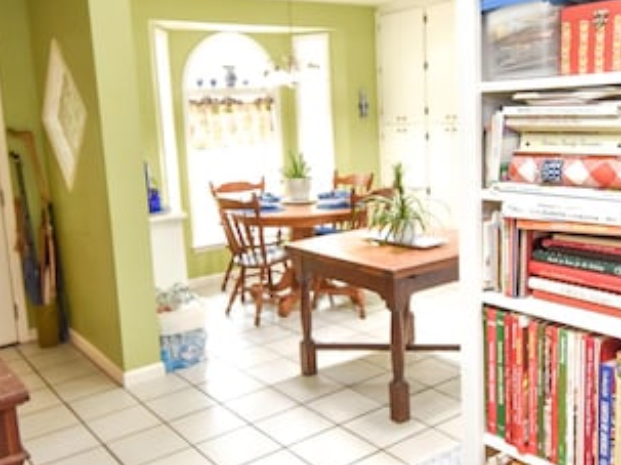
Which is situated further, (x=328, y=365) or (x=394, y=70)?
(x=394, y=70)

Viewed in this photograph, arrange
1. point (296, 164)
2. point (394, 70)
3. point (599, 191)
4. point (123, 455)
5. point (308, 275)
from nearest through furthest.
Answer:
point (599, 191), point (123, 455), point (308, 275), point (296, 164), point (394, 70)

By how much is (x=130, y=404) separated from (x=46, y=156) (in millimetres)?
1764

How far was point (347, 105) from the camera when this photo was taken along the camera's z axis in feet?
20.3

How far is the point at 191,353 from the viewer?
3.99 metres

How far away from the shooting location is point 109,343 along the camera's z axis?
3837 millimetres

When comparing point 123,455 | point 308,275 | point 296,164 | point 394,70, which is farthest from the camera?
point 394,70

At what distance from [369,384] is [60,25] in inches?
103

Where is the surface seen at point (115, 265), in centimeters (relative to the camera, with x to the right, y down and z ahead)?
(-104, 17, 360)

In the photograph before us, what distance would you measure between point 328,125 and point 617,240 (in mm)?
5040

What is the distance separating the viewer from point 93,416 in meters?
3.40

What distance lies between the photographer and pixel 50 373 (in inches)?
157

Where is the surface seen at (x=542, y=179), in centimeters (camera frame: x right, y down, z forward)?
(47, -11, 136)

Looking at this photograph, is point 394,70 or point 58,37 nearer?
point 58,37

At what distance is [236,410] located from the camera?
338 cm

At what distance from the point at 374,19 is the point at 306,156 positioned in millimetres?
1415

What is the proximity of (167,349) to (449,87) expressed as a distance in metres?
3.20

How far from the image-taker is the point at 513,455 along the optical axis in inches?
59.1

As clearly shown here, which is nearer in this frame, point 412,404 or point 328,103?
point 412,404

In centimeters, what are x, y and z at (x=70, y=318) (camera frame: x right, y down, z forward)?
(-157, 56, 442)

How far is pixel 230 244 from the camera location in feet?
16.1

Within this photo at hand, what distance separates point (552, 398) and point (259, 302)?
11.3ft

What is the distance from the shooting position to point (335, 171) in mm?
6178
